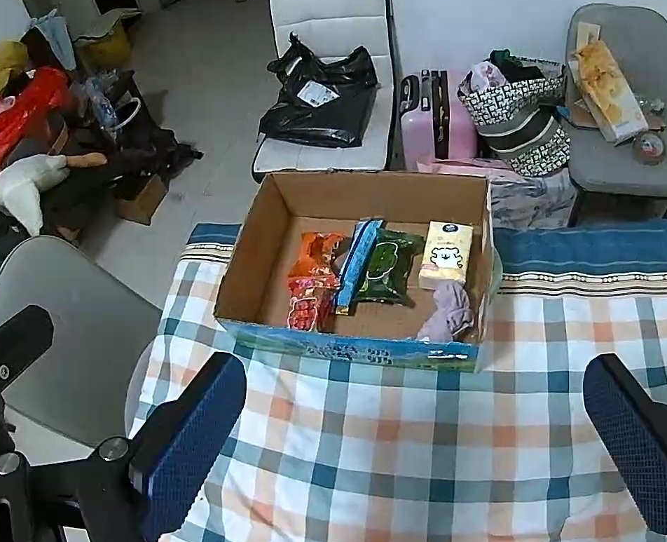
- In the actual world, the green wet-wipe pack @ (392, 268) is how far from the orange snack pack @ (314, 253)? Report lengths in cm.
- ~11.7 centimeters
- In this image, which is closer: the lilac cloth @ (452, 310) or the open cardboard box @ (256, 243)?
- the lilac cloth
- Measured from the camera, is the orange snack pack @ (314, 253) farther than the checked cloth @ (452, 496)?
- yes
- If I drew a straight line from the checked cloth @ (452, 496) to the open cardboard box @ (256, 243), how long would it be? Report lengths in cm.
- ~42.4 centimeters
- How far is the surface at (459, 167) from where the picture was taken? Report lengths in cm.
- ~120.8 centimeters
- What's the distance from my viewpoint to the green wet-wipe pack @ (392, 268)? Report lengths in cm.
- ~57.3 centimeters
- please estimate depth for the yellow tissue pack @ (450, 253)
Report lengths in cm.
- ~55.9 centimeters
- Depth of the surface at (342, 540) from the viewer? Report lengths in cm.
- ~43.4 centimeters
